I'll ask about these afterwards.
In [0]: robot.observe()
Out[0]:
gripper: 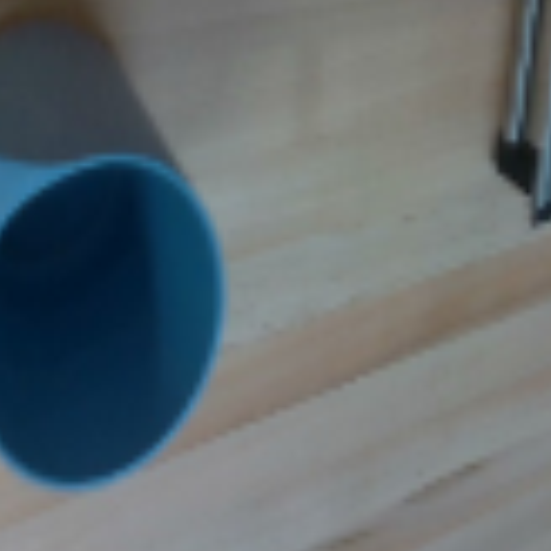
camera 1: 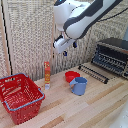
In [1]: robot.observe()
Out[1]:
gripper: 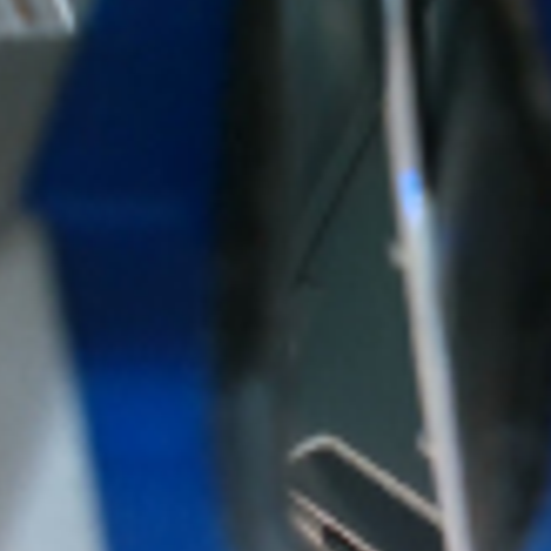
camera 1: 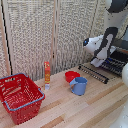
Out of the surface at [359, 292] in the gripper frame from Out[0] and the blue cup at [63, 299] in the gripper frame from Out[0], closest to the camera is the blue cup at [63, 299] in the gripper frame from Out[0].
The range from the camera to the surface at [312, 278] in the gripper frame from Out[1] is 198 mm.
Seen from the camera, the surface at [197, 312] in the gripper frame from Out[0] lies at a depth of 298 mm.
